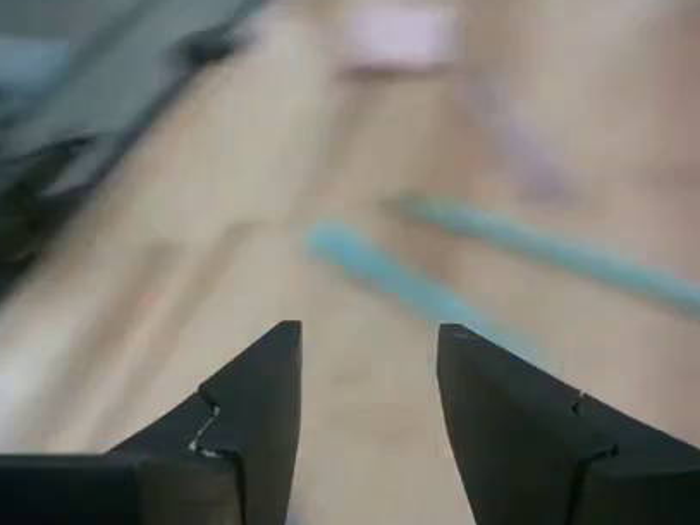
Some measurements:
Any idea how far the spot at pixel (x=609, y=88) is from the spot at pixel (x=399, y=338), in meters? 0.226 metres
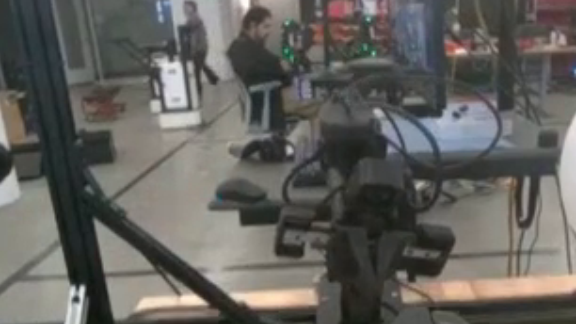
Any idea how far the spot at pixel (x=32, y=245) is from the spot at pixel (x=258, y=21), in meters? 1.891 metres
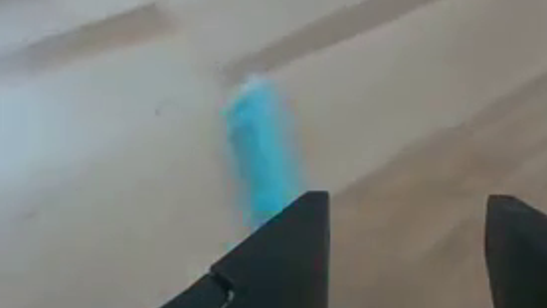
Any idea how far the spot at pixel (x=213, y=223) is from the spot at pixel (x=416, y=307), in meters? 0.052 metres
